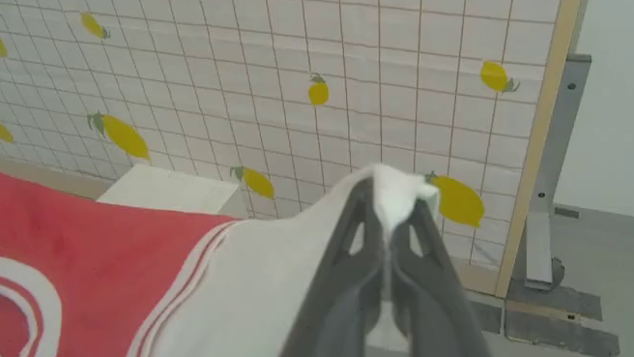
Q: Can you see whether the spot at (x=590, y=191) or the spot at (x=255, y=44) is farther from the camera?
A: The spot at (x=590, y=191).
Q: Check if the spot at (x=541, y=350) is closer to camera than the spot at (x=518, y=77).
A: No.
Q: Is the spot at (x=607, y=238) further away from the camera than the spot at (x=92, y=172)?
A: No.
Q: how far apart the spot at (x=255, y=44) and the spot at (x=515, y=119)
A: 35.6 centimeters.
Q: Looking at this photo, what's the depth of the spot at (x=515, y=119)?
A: 56.8 centimeters.
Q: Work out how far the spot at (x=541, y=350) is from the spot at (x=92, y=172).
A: 89.2 centimeters.
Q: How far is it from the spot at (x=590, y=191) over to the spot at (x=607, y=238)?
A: 12.1 centimeters.
